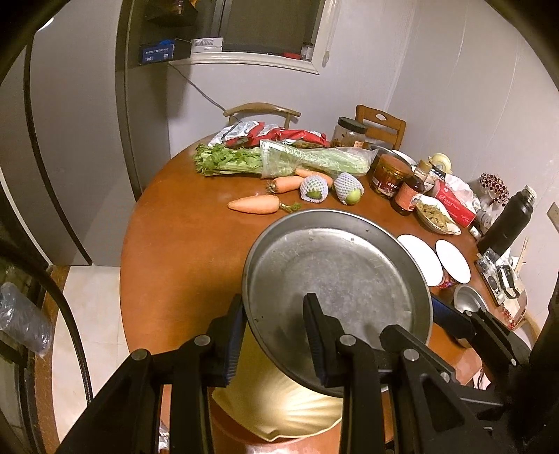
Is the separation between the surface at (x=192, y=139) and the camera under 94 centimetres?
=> no
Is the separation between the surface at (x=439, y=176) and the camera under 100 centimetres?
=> yes
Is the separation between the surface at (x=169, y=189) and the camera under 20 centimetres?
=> no
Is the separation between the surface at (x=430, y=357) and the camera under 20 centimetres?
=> yes
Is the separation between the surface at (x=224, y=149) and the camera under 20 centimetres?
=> no
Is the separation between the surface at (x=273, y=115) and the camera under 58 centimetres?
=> no
